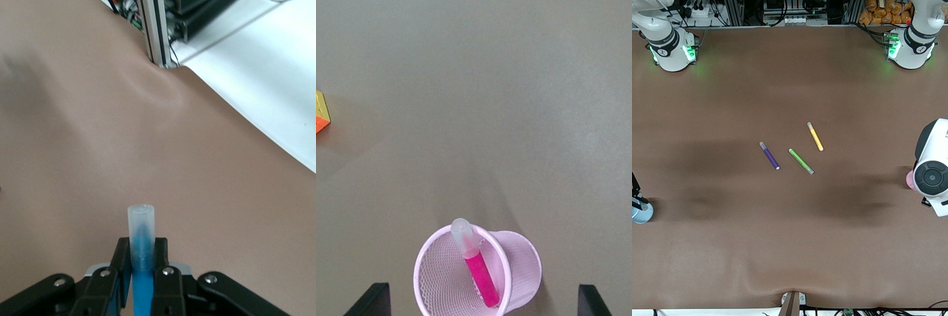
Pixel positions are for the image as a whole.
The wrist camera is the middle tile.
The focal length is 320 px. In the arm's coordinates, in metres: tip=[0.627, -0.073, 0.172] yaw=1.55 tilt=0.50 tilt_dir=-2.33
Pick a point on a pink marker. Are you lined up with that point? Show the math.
Pink marker: pixel (480, 272)
Going straight down, the gripper lands at: (560, 281)
Error right in the image ≈ -0.055 m
Error up in the image ≈ 0.011 m
Image right, in the arm's axes = (cos(yaw), sin(yaw)) = (cos(1.55), sin(1.55)) = (0.021, 1.000)
Image up, in the arm's axes = (-sin(yaw), cos(yaw)) = (-1.000, 0.021)
Move = error right × image right + error up × image up = -0.055 × (0.021, 1.000) + 0.011 × (-1.000, 0.021) = (-0.012, -0.055) m
Target = tip + move = (0.627, -0.073) + (-0.012, -0.055) = (0.615, -0.128) m
Length of the move = √((-0.012)² + (-0.055)²) = 0.056 m
Lined up (within 0.02 m)? 0.056 ≥ 0.02, so no
